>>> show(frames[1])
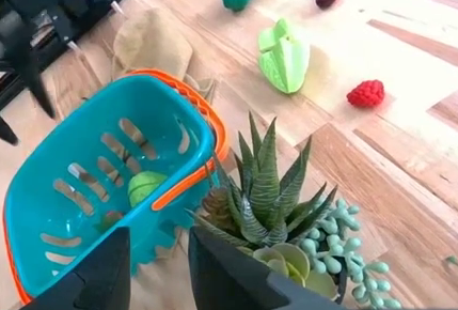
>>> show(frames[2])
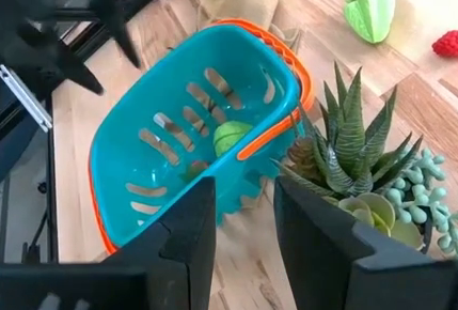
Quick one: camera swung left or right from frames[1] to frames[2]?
Left
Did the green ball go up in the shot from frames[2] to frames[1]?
No
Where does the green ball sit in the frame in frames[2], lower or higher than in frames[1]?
Higher
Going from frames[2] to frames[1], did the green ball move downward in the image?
Yes
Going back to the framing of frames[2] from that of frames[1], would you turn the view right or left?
Left
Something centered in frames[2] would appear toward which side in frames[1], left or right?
Left
